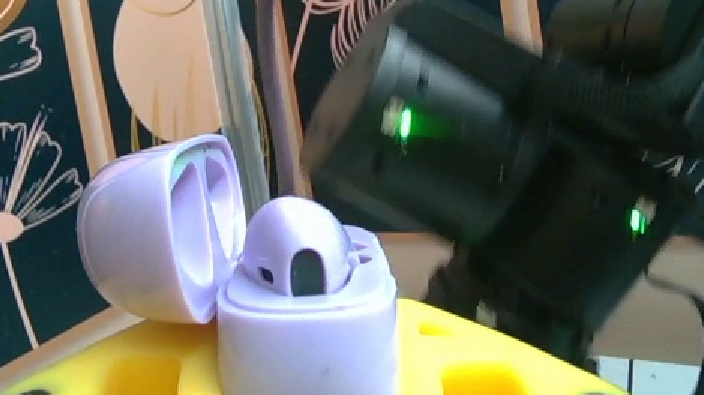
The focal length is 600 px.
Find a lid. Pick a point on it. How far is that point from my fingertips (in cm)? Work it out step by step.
Where the fingertips would meet: pixel (316, 327), depth ~ 9.4 cm
Lid: pixel (162, 220), depth ~ 6.9 cm
Ahead = object depth - fingertip depth = 6.9 - 9.4 = -2.5 cm
Right of the fingertips ~ -1.8 cm
Down from the fingertips ~ -2.2 cm
Straight-line distance = sqrt(ahead**2 + right**2 + down**2) = sqrt((-2.5)**2 + (-1.8)**2 + (-2.2)**2) = 3.8 cm
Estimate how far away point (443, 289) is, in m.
0.218
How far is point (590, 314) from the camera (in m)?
0.192
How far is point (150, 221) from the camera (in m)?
0.070
